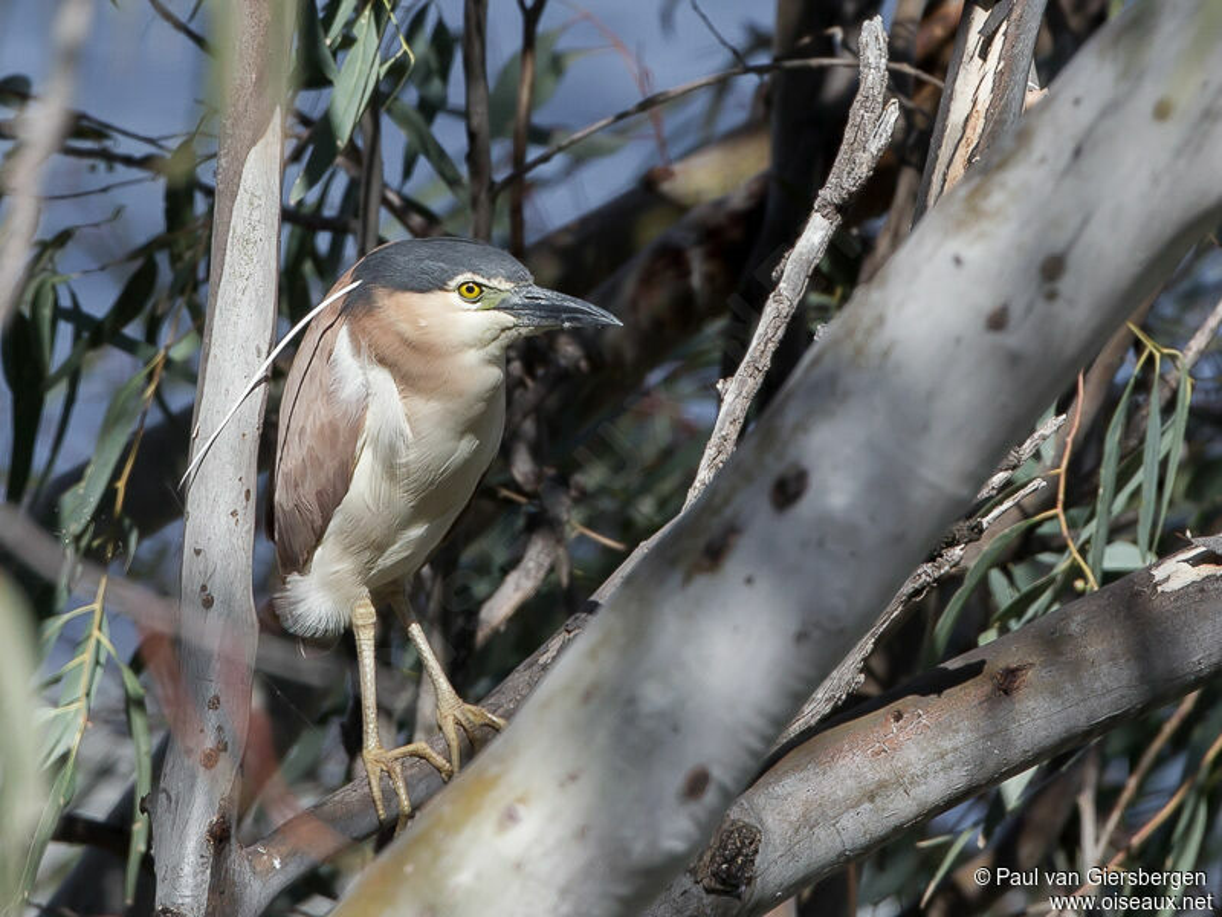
3D distance between the bird at pixel [394, 453] and pixel [472, 624]	24 centimetres.
3D distance between pixel [407, 520] and pixel [1147, 54]	69 centimetres.
the bird at pixel [394, 453] camera distance	136 centimetres.
lens-to-pixel [407, 520] distance	140 centimetres.
pixel [472, 624] camera depth	155 centimetres.
pixel [1147, 54] depth	85 centimetres.
